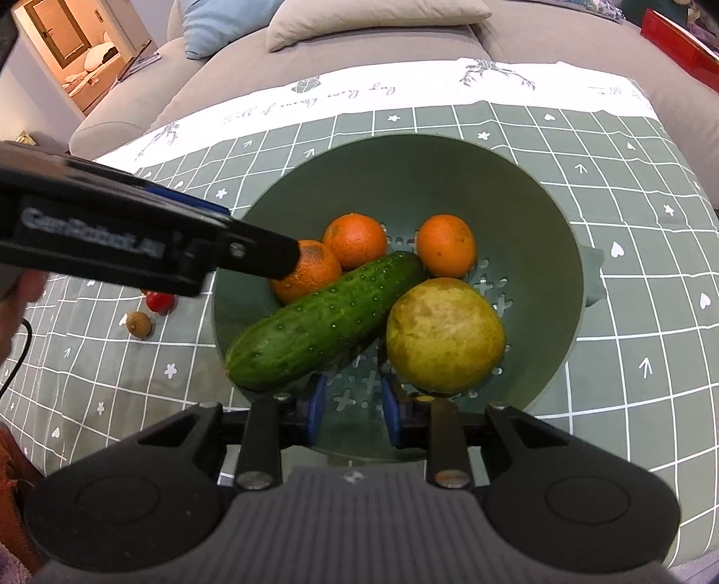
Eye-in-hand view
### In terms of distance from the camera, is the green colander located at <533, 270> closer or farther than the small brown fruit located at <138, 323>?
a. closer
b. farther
a. closer

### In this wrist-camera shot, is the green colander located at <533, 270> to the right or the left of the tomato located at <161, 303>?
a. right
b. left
a. right

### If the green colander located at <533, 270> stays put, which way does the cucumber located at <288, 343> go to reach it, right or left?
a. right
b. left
a. right

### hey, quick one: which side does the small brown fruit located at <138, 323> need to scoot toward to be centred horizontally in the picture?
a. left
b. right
b. right

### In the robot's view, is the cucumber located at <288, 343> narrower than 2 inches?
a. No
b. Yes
b. Yes

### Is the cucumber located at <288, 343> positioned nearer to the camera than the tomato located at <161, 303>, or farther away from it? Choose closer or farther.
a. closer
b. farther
a. closer

